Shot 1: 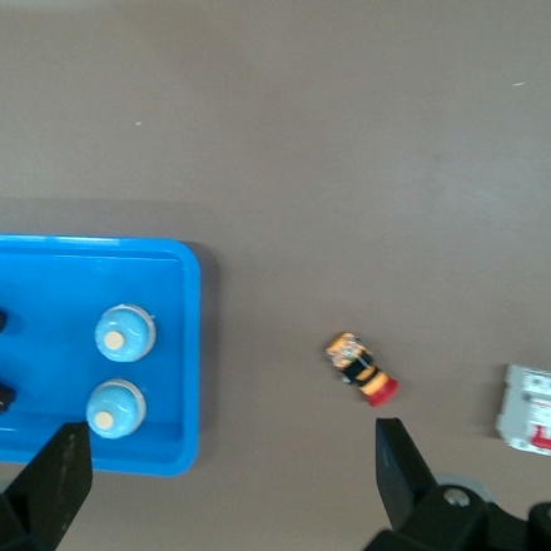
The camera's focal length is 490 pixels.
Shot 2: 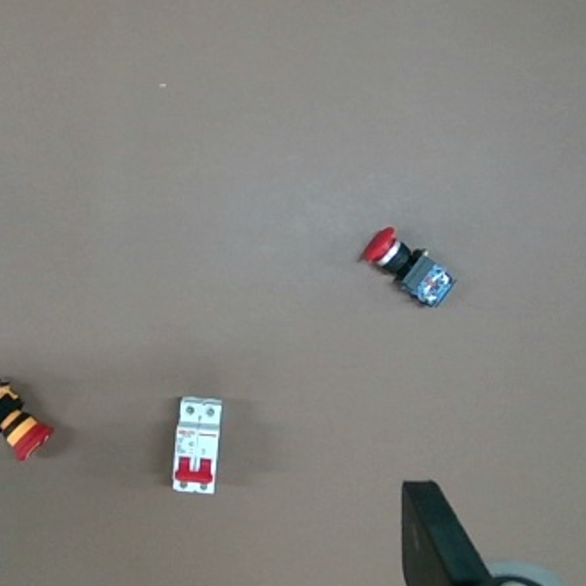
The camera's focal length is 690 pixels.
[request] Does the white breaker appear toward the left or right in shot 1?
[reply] right
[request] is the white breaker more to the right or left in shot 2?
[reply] left
